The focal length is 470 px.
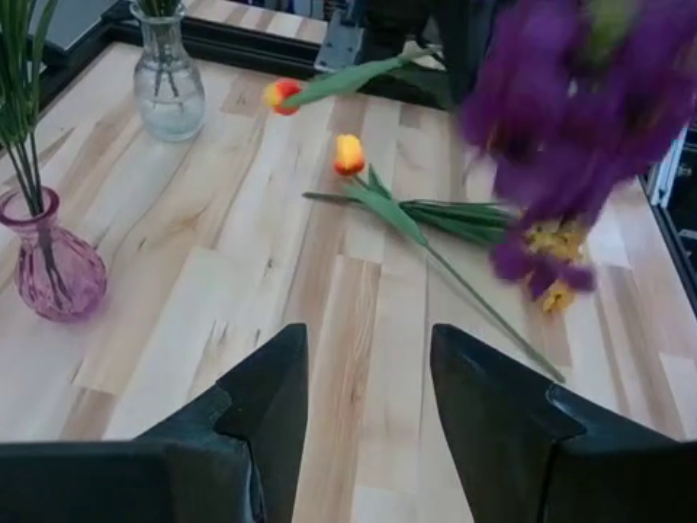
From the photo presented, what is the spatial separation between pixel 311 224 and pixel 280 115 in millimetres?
187

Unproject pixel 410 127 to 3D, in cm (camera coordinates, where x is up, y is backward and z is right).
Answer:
(17.3, -61.1, 7.8)

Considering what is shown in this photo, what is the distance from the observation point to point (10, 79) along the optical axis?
246 millimetres

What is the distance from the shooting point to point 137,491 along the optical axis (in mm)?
35

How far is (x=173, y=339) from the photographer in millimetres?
366

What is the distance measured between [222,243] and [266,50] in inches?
13.87

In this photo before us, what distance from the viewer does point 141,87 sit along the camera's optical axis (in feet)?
1.543

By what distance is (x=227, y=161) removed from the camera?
509 mm

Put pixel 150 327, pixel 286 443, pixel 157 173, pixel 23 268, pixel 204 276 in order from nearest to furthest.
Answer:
1. pixel 286 443
2. pixel 23 268
3. pixel 150 327
4. pixel 204 276
5. pixel 157 173

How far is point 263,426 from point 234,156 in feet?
1.603

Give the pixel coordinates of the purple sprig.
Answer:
[584, 100]

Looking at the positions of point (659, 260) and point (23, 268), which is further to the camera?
point (659, 260)

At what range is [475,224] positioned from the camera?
0.488 meters

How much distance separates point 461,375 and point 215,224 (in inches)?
15.59

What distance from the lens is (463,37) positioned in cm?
23.8

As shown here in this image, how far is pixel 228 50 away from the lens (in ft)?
2.073

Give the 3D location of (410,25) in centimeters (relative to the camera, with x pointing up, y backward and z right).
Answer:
(29.2, -58.7, 7.6)

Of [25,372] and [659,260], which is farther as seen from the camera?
[659,260]
